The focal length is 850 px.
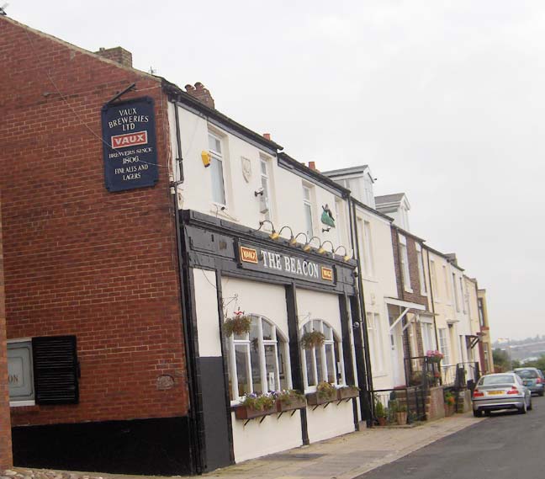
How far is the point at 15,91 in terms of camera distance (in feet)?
52.2

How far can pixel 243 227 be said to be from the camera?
56.1 feet

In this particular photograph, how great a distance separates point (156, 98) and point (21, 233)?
140 inches

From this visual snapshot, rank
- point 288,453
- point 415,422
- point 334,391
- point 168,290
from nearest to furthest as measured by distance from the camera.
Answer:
point 168,290
point 288,453
point 334,391
point 415,422

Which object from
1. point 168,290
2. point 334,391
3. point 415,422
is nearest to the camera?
point 168,290

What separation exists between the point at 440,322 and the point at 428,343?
3083 mm

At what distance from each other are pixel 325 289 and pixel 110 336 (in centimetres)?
864

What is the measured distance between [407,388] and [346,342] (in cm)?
390

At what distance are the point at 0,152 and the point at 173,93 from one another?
3.62 meters

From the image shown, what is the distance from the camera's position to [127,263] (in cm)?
1471

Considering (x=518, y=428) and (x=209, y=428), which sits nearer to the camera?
(x=209, y=428)

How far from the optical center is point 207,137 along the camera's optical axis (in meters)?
16.4

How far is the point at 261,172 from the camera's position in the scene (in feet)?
62.5

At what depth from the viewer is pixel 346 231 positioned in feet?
82.6

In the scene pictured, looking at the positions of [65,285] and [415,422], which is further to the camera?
[415,422]

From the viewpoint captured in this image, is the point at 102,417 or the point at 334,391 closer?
the point at 102,417

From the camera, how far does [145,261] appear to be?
14.6 meters

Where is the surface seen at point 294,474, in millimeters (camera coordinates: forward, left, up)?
(14109, -371, -3904)

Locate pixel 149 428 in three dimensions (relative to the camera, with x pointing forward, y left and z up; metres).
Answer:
(14.13, 2.05, -3.14)

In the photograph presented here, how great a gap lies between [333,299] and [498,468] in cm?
1019

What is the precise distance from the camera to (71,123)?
15.4 m

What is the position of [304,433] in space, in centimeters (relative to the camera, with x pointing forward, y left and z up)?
(1933, -74, -441)

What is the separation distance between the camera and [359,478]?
1349 centimetres
